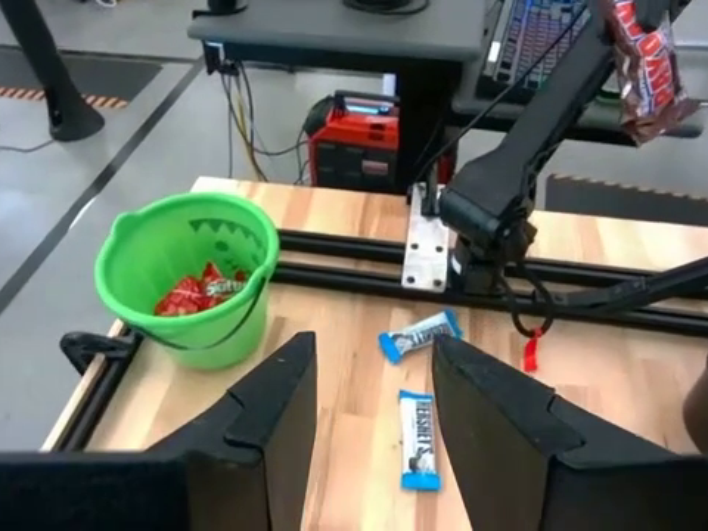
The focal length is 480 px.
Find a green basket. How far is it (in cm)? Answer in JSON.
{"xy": [202, 227], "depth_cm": 51.7}
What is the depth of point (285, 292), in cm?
57.7
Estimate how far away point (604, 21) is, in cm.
41.8
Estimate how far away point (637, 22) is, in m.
0.395
